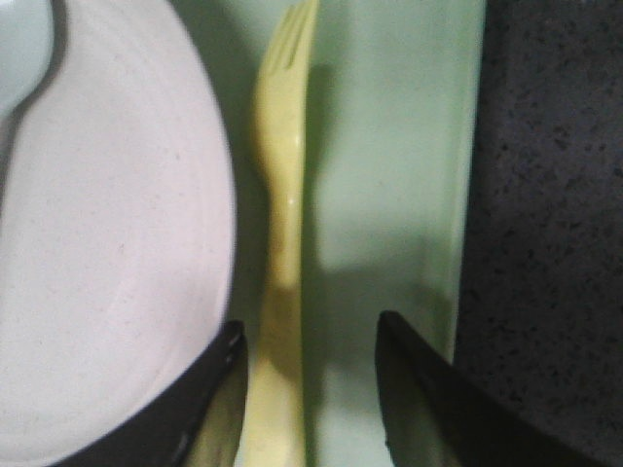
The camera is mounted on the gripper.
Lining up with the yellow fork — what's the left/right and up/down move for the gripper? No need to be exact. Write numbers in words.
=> one centimetre to the left / four centimetres down
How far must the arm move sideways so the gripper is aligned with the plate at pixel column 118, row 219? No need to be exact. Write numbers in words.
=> six centimetres to the left
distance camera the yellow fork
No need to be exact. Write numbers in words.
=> fourteen centimetres
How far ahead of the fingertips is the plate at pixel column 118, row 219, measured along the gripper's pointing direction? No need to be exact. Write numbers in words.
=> five centimetres
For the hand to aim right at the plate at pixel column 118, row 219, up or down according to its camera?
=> up
